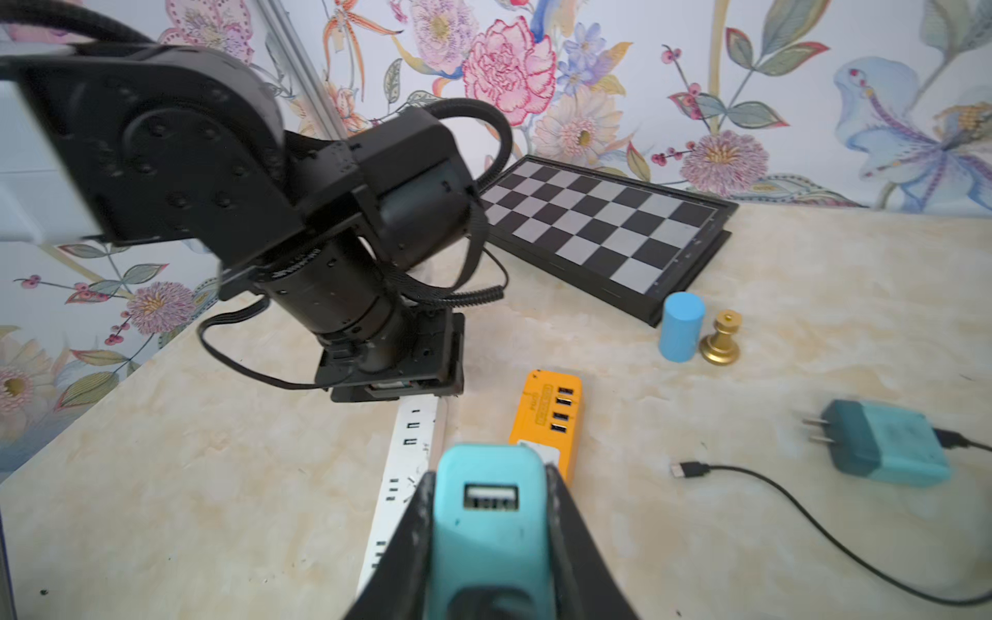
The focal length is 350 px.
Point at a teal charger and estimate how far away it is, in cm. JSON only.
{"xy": [491, 556], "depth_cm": 7.5}
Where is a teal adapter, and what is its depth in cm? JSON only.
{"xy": [883, 440], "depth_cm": 22.2}
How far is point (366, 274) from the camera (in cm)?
18.4
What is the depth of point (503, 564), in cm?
7.5
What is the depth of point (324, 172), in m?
0.150
